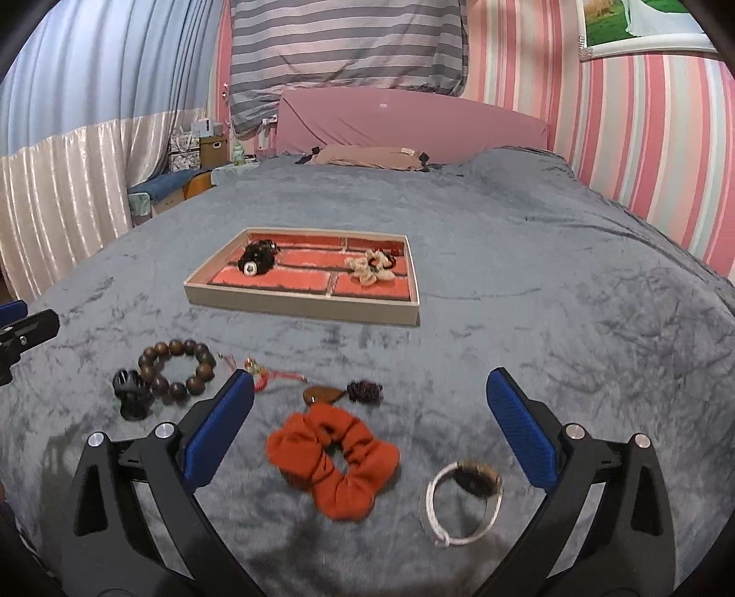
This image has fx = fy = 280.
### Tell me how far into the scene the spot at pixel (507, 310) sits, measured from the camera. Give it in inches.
Approximately 15.6 in.

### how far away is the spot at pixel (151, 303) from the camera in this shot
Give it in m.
The spot at pixel (151, 303) sits about 0.353 m away.

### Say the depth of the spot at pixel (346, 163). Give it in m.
That's 1.519 m.

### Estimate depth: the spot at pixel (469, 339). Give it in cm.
Looks like 34.0 cm.

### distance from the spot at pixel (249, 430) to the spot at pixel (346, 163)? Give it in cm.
It's about 156.5 cm.

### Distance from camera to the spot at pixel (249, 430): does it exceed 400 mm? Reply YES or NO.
NO

